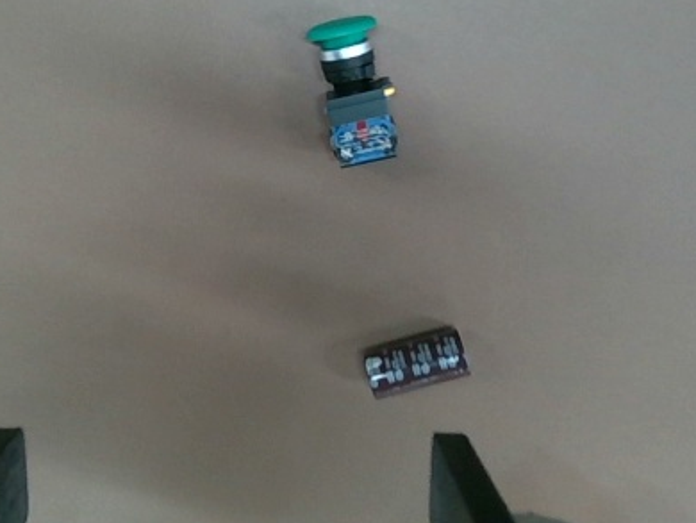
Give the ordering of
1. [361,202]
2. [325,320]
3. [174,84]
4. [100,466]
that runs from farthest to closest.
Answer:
[100,466] > [325,320] > [361,202] > [174,84]

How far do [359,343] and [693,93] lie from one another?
0.809 ft

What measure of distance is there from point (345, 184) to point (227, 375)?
0.500ft

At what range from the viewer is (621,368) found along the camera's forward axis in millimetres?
469

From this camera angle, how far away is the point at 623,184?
424 mm

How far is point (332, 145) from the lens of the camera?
38.2cm

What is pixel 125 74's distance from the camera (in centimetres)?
38.8

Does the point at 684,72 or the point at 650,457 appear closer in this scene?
the point at 684,72

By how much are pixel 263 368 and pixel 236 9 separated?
22.9cm

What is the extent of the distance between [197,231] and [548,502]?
0.31 meters

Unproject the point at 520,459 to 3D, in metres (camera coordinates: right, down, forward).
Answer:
(0.115, 0.133, 0.492)

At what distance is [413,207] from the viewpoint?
1.394 feet

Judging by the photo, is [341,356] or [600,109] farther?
[341,356]

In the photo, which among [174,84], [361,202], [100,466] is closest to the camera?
[174,84]

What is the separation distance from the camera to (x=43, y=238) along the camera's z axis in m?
0.42

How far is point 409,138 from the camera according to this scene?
1.342 feet

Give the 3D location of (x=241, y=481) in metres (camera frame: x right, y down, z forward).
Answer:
(-0.076, 0.153, 0.494)

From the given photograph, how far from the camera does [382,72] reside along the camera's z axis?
0.40m

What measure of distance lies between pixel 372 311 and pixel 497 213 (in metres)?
0.10

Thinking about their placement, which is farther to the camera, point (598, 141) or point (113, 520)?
point (113, 520)

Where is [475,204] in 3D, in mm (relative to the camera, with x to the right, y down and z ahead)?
(76, -35, 425)

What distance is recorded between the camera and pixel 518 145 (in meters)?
0.41

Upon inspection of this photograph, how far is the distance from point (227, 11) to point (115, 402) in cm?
27.1
